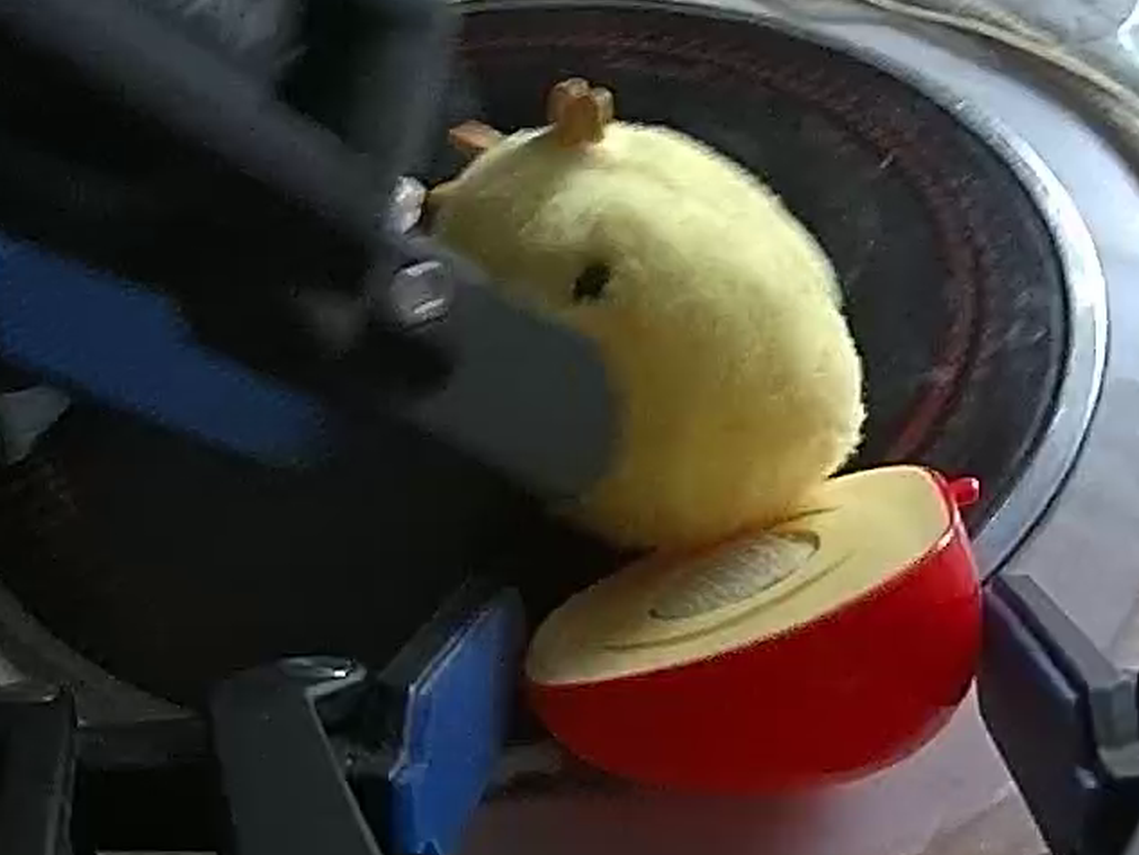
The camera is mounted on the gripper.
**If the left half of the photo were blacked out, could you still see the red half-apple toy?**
yes

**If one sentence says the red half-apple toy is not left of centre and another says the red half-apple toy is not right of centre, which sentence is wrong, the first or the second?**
the second

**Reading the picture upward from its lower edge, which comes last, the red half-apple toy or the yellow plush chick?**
the yellow plush chick

